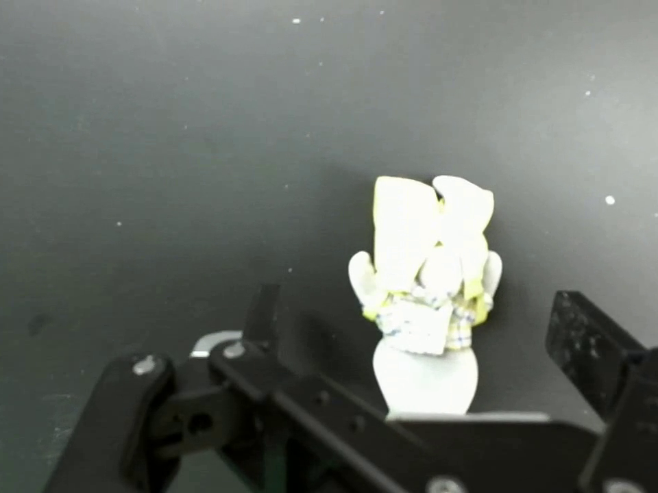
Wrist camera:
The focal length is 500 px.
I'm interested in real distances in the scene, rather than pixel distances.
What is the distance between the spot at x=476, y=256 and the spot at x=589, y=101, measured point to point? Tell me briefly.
6.5 cm or so.
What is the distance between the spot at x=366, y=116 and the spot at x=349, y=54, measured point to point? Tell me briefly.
2.1 cm or so.
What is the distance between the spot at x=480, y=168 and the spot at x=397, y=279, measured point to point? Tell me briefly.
5.2 cm or so.
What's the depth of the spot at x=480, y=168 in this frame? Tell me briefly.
About 17.4 cm.
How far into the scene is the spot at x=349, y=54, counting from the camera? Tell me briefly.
Approximately 17.2 cm.
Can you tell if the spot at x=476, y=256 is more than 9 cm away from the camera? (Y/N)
Y
